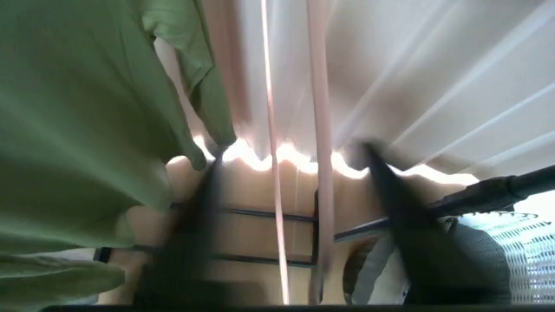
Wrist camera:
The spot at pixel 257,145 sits 98 cm from the camera.
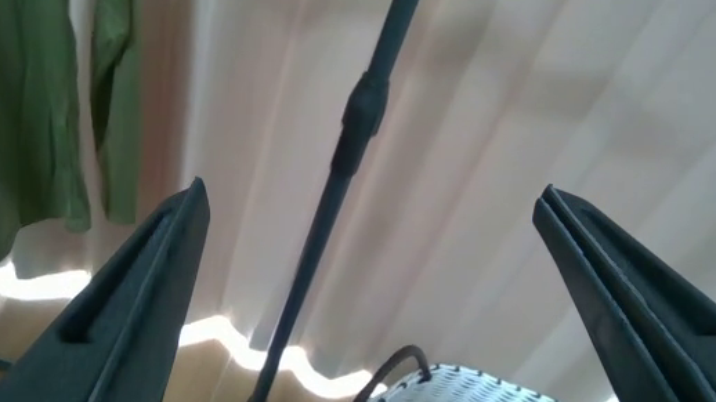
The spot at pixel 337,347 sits 100 cm from the camera.
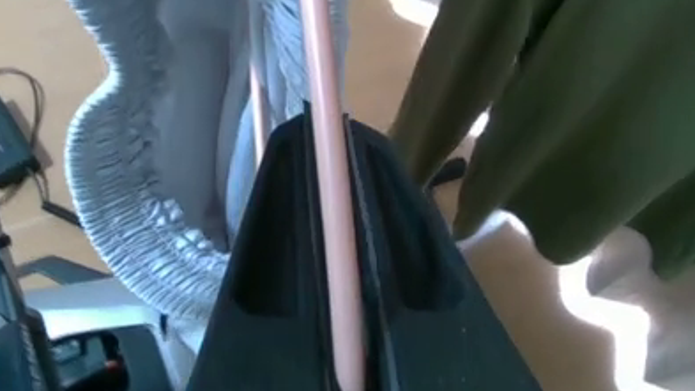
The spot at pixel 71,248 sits 107 cm from the camera.
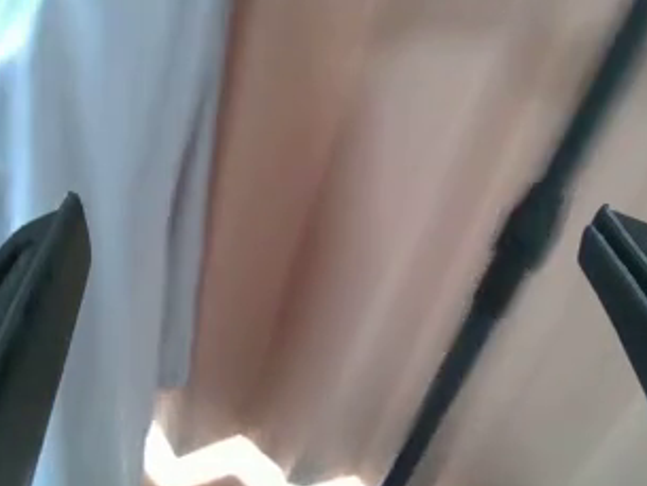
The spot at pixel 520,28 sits 64 cm from the camera.
